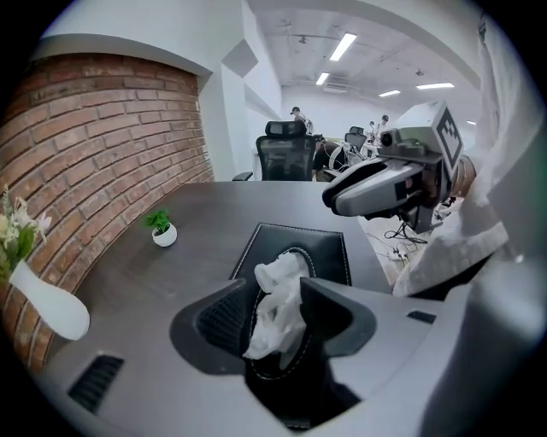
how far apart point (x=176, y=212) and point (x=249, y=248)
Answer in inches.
16.2 inches
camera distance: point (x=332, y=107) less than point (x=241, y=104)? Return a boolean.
False
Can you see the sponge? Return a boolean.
False
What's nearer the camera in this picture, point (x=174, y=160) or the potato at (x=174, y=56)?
Potato not visible
